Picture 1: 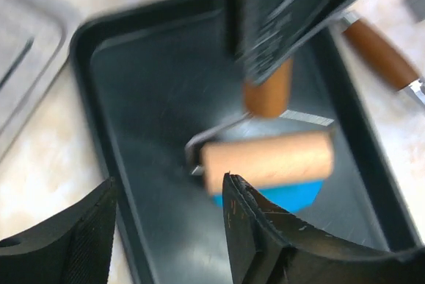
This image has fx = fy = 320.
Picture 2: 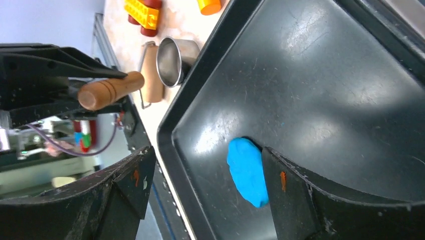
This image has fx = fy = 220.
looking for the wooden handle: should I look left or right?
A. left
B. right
A. left
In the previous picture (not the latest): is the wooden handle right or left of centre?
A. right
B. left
A. right
